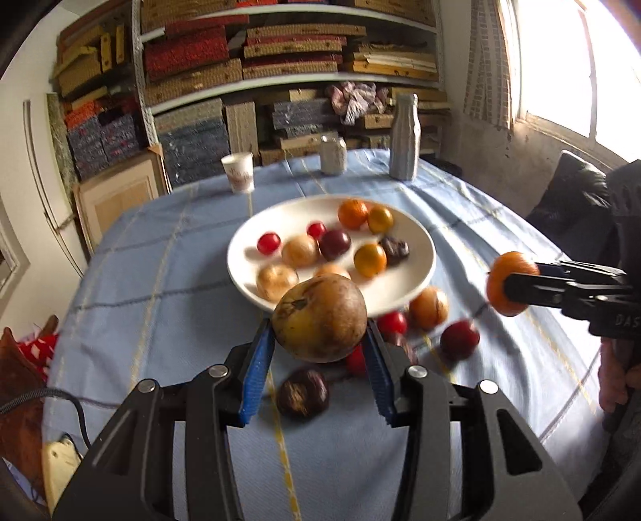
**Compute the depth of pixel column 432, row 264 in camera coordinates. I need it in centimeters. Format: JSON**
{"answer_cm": 25}

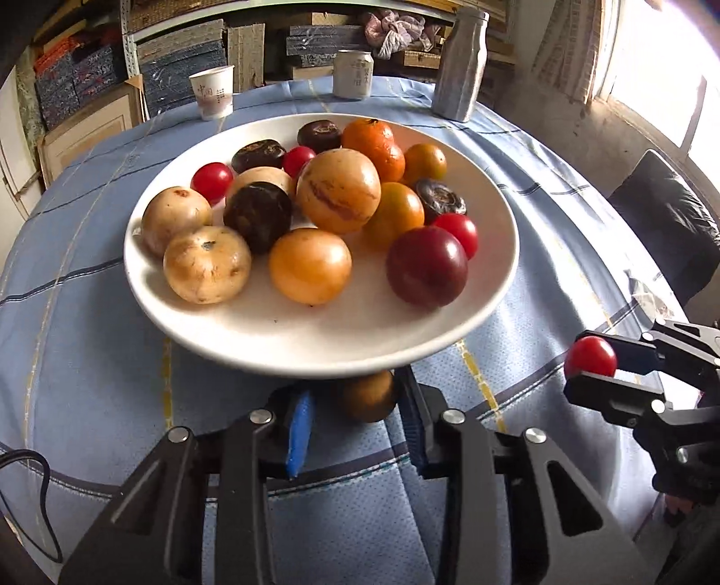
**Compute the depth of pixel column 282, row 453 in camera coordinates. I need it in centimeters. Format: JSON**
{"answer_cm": 7}

